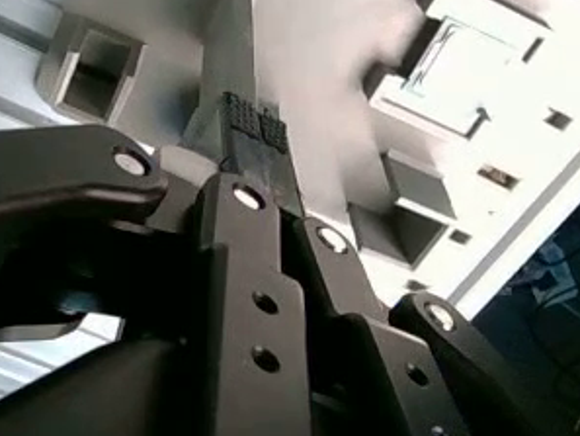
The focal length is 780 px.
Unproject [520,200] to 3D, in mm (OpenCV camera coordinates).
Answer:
(121, -9, 429)

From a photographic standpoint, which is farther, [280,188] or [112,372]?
[280,188]

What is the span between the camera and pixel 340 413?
10.0 centimetres

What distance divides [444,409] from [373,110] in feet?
0.97

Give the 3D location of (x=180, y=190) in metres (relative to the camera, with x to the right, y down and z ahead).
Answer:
(-0.019, -0.005, 0.132)

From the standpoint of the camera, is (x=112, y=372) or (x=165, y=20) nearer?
(x=112, y=372)

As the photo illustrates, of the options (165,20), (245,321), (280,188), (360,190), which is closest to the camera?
(245,321)

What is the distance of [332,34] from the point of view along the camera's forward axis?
1.186 ft

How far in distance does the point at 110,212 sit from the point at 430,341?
0.05 meters

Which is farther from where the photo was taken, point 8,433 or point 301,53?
point 301,53

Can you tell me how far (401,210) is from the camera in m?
0.41

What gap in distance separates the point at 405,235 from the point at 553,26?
0.12 m

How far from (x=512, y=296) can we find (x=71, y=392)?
1.53 m

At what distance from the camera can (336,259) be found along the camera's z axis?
13.3 cm

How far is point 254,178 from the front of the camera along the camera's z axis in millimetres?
143

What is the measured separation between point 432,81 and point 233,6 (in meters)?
0.10

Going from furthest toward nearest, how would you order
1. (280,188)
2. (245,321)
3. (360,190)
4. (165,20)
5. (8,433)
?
(360,190)
(165,20)
(280,188)
(245,321)
(8,433)

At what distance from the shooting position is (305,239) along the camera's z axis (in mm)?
136

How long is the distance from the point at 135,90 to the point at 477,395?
28.5cm

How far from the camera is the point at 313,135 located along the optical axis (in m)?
0.39

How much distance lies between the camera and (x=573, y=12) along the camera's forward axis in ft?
1.20

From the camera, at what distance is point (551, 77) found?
0.39 meters

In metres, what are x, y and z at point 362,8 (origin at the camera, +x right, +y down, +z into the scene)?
(0.032, -0.094, 0.356)
